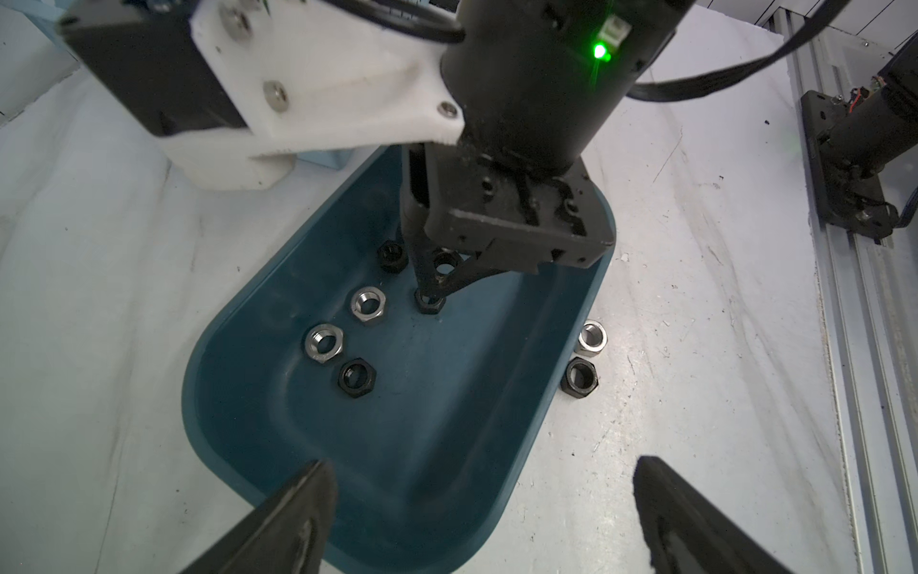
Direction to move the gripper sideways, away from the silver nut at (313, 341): right.
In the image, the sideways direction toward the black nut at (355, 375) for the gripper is left.
